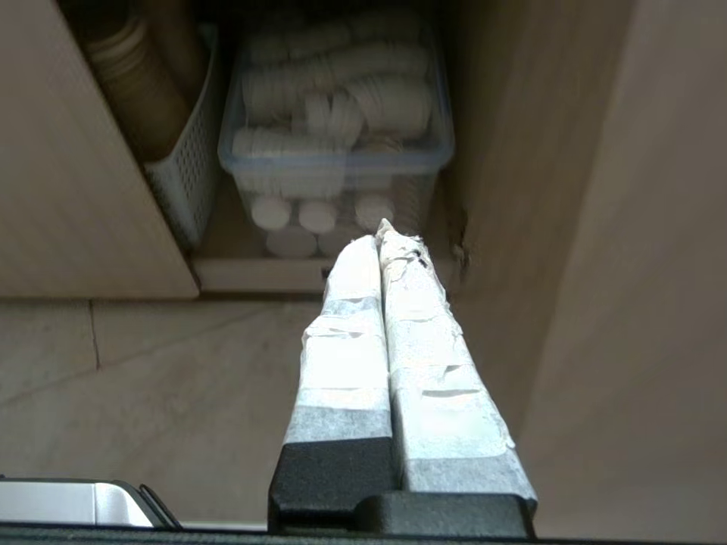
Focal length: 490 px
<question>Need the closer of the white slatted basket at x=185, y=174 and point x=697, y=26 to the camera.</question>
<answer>point x=697, y=26</answer>
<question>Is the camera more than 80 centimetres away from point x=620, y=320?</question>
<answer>no</answer>
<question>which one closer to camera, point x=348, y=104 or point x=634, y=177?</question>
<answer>point x=634, y=177</answer>
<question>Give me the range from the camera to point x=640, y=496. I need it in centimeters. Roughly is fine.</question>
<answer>32</answer>
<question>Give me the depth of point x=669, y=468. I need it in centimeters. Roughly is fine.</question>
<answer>29</answer>
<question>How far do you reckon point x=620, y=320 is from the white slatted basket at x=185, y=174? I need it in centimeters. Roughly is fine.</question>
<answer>60</answer>
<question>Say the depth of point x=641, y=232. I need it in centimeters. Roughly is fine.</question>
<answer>29</answer>
